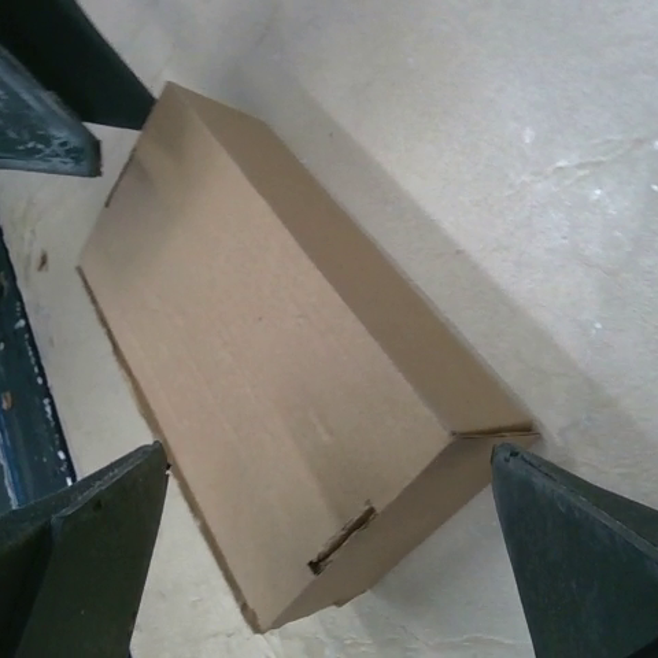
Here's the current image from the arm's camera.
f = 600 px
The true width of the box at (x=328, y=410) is 102 millimeters.
